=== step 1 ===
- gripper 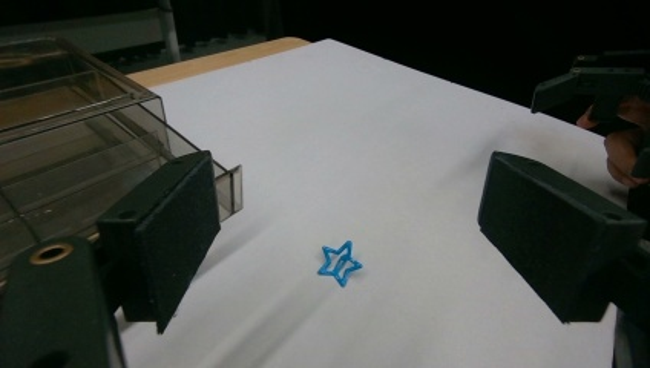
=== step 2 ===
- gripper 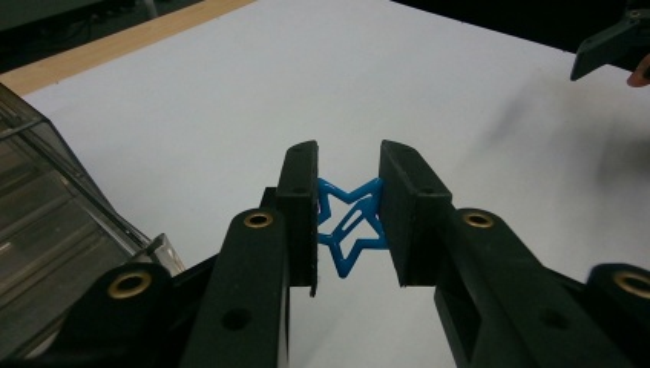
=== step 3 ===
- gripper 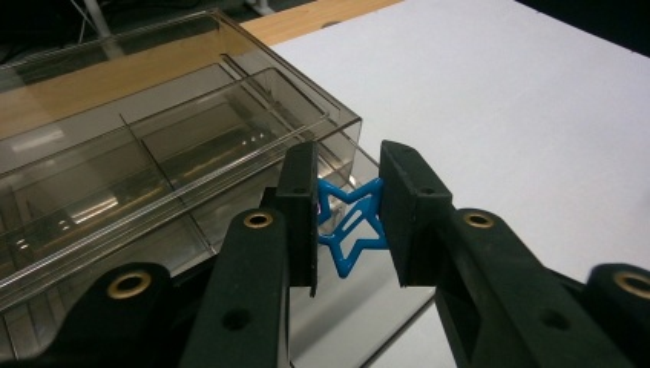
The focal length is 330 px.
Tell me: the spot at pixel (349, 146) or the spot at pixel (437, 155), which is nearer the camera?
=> The spot at pixel (349, 146).
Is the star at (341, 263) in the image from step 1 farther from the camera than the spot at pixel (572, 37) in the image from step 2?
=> No.
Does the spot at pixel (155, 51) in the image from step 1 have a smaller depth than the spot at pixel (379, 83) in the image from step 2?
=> No.
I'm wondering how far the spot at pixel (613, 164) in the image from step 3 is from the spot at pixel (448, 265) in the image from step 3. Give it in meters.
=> 0.309 meters.
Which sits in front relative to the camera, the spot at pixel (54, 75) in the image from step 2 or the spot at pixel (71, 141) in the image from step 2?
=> The spot at pixel (71, 141) in the image from step 2.
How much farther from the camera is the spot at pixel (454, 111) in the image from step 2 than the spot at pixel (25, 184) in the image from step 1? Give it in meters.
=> 0.156 meters.
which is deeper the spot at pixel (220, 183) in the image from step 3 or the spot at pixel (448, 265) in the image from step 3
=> The spot at pixel (220, 183) in the image from step 3.
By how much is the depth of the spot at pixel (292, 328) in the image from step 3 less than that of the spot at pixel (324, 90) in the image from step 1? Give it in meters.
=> 0.281 meters.
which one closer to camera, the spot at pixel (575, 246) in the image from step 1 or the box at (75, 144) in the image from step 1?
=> The spot at pixel (575, 246) in the image from step 1.
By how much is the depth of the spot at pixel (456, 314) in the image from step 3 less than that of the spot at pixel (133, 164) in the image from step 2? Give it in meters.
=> 0.184 meters.
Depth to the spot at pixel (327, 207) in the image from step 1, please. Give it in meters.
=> 0.284 meters.
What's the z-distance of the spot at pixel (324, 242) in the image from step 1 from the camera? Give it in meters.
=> 0.254 meters.
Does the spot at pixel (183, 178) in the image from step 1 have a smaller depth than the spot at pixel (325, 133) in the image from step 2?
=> Yes.
